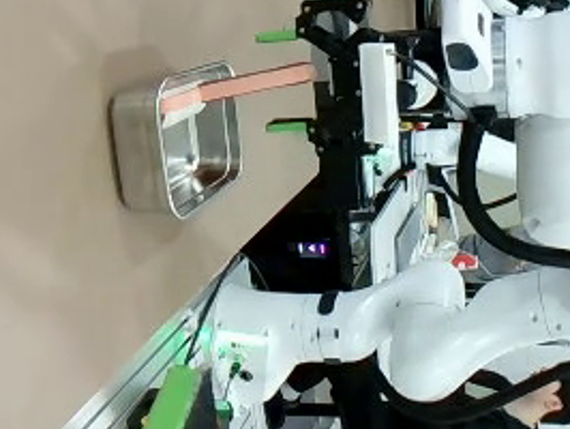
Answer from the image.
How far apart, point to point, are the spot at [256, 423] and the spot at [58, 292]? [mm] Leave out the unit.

861

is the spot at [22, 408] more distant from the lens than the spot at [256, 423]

no

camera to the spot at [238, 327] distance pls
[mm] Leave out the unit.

1212

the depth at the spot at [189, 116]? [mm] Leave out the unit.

819

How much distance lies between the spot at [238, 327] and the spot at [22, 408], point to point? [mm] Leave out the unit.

678

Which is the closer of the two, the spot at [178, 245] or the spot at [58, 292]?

spot at [58, 292]

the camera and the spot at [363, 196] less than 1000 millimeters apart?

no

